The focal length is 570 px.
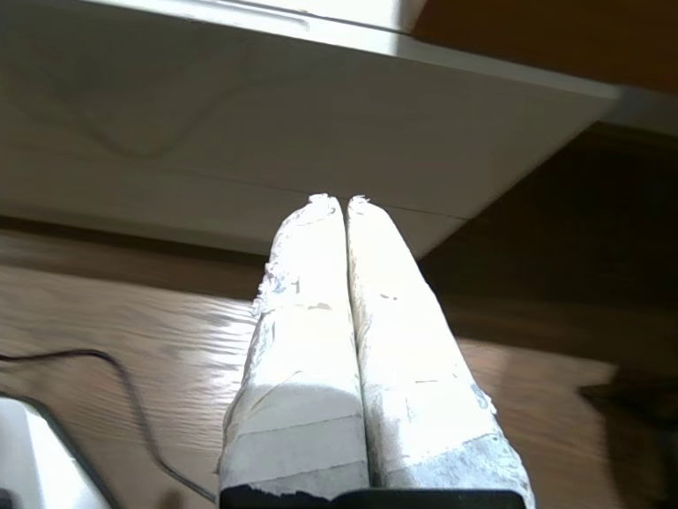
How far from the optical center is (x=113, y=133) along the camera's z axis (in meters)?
0.499

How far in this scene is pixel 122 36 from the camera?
366 millimetres

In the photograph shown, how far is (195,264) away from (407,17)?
1.998 feet

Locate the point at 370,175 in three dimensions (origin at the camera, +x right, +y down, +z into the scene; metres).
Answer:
(0.029, -0.075, 0.538)

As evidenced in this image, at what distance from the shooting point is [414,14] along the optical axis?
0.352 metres

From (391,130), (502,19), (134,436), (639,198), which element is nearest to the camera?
(502,19)

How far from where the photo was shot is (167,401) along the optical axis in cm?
81.8

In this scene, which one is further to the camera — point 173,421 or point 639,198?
point 639,198

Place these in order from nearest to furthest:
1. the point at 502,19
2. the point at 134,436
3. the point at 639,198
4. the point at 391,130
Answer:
the point at 502,19, the point at 391,130, the point at 134,436, the point at 639,198

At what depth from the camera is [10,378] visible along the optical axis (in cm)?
78.6

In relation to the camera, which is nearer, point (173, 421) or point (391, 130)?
point (391, 130)

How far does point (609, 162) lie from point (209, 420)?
0.828m

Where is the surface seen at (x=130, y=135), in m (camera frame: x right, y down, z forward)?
(-0.189, -0.108, 0.500)

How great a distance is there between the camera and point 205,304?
869 mm

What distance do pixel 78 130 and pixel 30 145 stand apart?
8.1cm

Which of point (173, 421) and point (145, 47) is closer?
point (145, 47)

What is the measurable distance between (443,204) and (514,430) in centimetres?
48.0

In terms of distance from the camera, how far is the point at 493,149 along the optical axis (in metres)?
0.465

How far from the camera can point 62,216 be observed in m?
0.741

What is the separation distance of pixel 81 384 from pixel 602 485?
800 mm

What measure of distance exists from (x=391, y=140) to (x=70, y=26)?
0.251 meters

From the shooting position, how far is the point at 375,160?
19.96 inches

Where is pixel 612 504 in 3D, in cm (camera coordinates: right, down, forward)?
(41.2, 37.8, 89.2)
